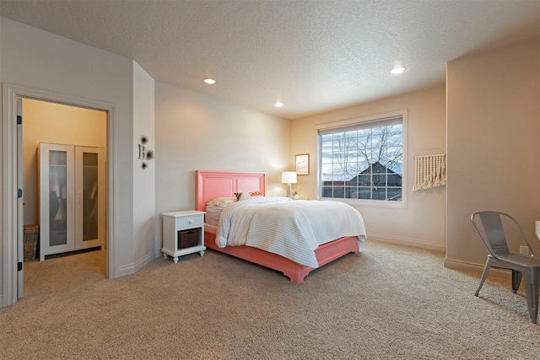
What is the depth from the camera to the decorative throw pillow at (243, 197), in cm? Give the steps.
Opposite edges: (235, 197), (251, 195)
Actual span across the view ≈ 27.1 cm
Span in pixels = √((251 - 235)² + (197 - 195)²) = 16 px
Focal length ≈ 240 px
Distance from the camera = focal length × actual span / span in pixels = 240 × 27.1 / 16 = 406.5 cm
